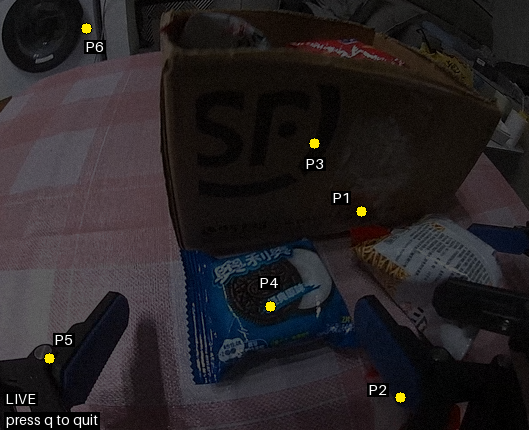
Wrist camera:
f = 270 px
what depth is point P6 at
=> Approx. 117.8 centimeters
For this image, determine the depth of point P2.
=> Approx. 6.6 centimeters
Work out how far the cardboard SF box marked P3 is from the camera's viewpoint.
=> Approx. 12.7 centimeters
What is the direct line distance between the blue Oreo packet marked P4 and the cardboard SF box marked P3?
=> Approx. 8.6 centimeters
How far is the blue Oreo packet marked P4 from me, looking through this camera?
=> Approx. 13.8 centimeters
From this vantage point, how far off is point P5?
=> Approx. 5.6 centimeters
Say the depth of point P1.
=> Approx. 18.8 centimeters
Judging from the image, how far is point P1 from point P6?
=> Approx. 201.6 centimeters
